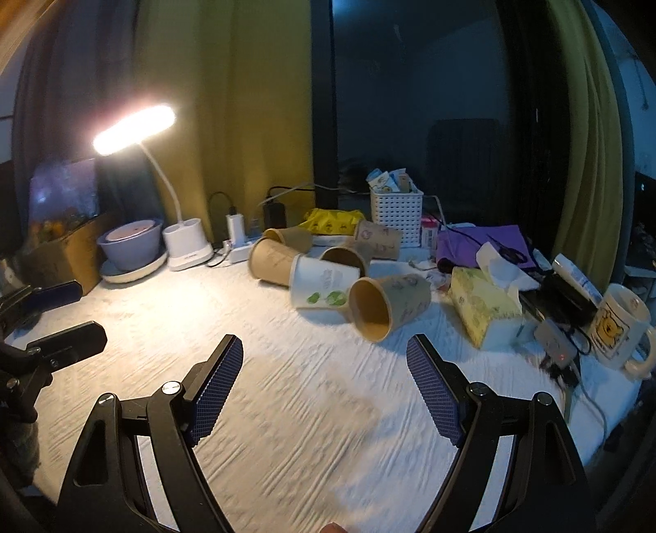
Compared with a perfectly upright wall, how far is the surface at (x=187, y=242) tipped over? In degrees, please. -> 5 degrees
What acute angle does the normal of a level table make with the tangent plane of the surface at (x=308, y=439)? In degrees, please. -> 90 degrees
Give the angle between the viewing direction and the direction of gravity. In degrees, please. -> 63 degrees
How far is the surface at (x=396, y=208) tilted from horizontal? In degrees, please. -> 89 degrees
